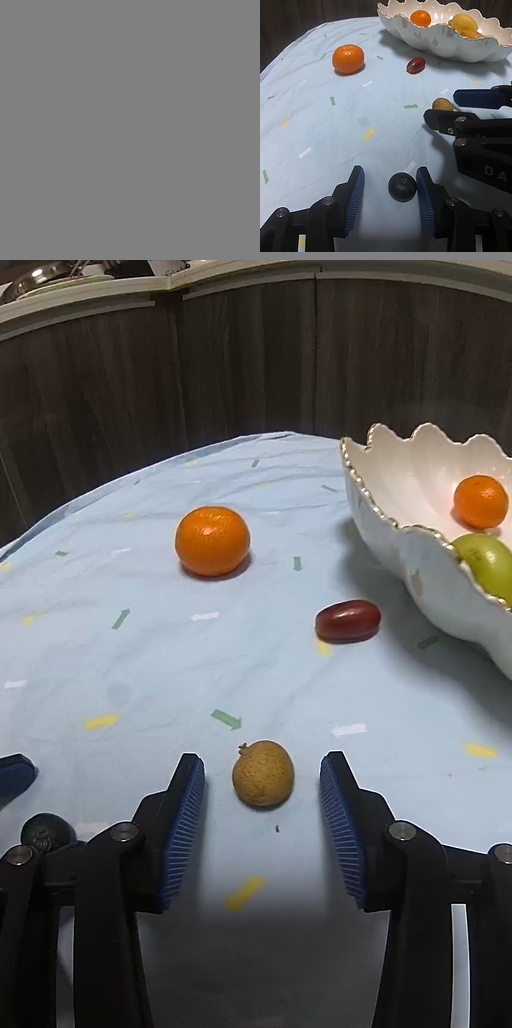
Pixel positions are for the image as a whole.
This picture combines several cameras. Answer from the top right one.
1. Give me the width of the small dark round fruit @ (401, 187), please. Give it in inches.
About 0.8 in, judging by the image.
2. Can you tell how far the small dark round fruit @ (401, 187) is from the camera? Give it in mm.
Looks like 109 mm.
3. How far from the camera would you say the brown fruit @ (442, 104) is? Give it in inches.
Maybe 6.0 in.
